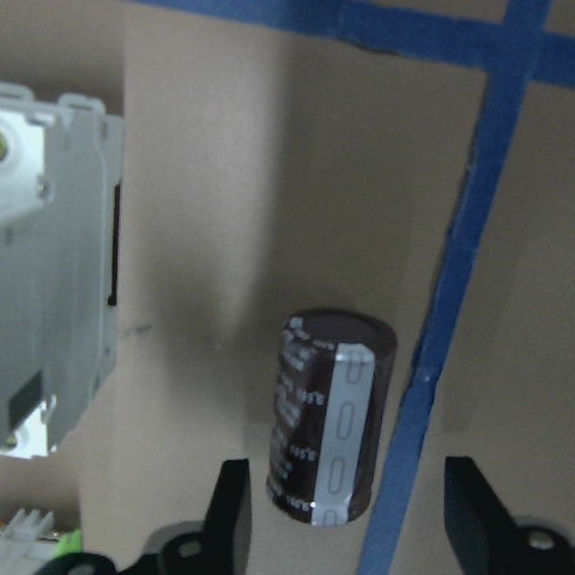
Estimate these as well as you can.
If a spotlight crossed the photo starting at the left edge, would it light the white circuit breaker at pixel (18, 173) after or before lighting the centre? Before
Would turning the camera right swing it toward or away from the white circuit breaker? Away from
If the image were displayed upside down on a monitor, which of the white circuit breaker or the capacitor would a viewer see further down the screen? The white circuit breaker
